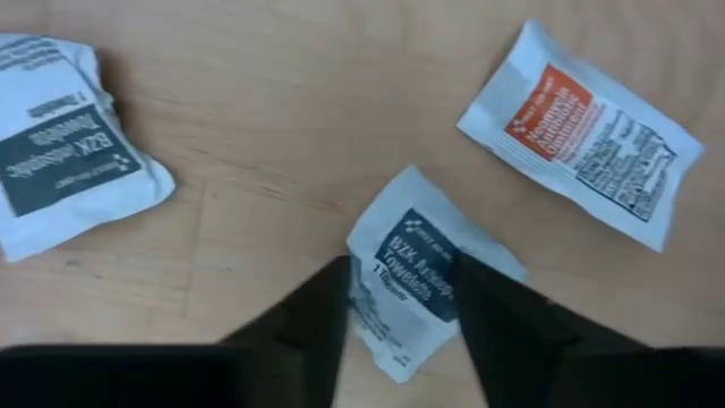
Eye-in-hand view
Input: Seen from the camera, does reaching the small white towelette packet seen at (414,278) from its right put the hand between the orange-printed packet seen at (583,129) and the small white towelette packet seen at (414,278)?
Output: yes
Input: Suppose the small white towelette packet seen at (414,278) gets carried past the orange-printed packet seen at (583,129) to its far side. Would it go right or left across the image?
Output: right
